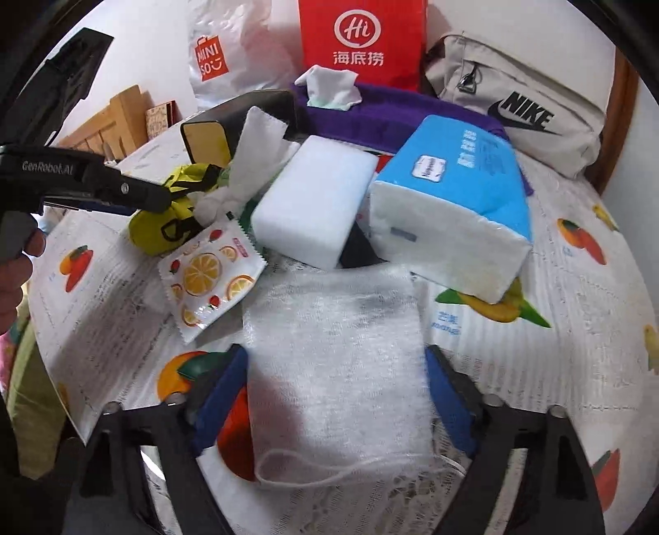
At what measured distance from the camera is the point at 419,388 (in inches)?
4.25

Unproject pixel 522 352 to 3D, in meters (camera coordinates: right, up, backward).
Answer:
(0.109, -0.043, -0.113)

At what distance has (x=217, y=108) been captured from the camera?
0.210 metres

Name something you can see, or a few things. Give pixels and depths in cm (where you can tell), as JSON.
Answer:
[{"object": "fruit-print sachet", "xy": [210, 280], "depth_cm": 12.9}, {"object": "blue tissue pack", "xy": [449, 206], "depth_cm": 10.5}, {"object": "yellow pouch", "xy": [165, 231], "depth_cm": 15.1}, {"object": "sponge block", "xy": [313, 198], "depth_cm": 13.2}, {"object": "red Haidilao bag", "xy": [363, 41]}, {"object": "white gauze cloth", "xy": [338, 350], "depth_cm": 12.1}]

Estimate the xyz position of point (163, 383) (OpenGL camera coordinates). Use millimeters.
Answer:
(-93, -57, -107)

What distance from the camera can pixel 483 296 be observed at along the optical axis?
0.133 metres

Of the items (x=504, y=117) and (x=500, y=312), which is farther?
(x=504, y=117)

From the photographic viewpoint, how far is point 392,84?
0.357 m

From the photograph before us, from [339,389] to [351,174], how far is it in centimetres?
11.7

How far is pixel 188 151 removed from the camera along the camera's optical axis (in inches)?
9.06

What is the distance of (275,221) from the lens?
12.6 cm

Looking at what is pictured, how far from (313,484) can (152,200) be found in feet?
0.584

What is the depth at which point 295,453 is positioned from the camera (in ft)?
0.299

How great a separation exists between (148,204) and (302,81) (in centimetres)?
36.5

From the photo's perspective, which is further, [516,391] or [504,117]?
[504,117]

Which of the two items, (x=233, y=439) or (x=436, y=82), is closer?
(x=233, y=439)

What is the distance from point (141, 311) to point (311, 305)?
0.385 ft

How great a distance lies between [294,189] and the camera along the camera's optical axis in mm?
132
